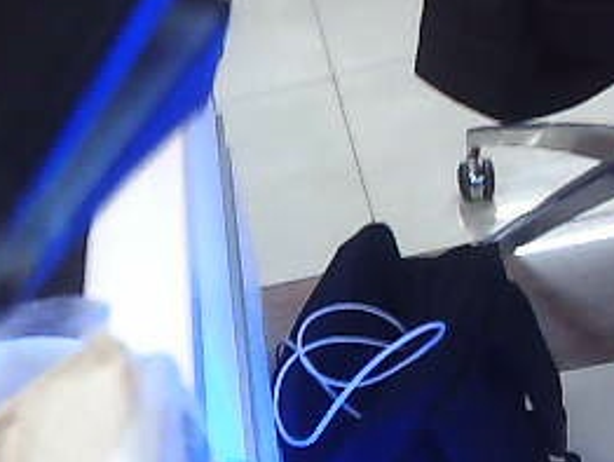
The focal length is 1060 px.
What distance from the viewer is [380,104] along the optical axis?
2011 millimetres

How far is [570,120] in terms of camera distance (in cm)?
159.1

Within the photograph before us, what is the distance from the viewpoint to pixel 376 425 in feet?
2.702

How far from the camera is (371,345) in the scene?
2.945 feet

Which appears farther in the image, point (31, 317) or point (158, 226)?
point (158, 226)

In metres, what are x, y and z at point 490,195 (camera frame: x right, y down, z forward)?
(0.280, -0.051, 1.705)

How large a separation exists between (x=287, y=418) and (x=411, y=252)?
811 millimetres

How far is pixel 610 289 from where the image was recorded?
57.96 inches

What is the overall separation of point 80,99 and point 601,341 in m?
1.341

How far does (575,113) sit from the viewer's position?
1.596 metres

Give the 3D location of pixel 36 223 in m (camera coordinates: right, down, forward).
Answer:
(-0.033, -0.001, 0.129)

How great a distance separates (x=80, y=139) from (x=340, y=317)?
80.9 cm

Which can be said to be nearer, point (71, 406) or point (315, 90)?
point (71, 406)

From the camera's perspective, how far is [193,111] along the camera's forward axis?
0.617 ft

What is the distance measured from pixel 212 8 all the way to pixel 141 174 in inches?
13.15

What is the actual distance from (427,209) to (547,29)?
612mm

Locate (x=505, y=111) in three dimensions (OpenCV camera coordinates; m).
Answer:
(0.207, -0.124, 1.190)

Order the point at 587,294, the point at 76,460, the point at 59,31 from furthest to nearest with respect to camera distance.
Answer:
the point at 587,294 → the point at 59,31 → the point at 76,460

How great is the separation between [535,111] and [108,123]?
108.9 cm

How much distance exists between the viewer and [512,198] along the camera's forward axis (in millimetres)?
1690

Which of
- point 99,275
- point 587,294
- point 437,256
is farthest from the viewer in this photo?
point 587,294

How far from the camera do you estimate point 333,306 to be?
0.950 metres
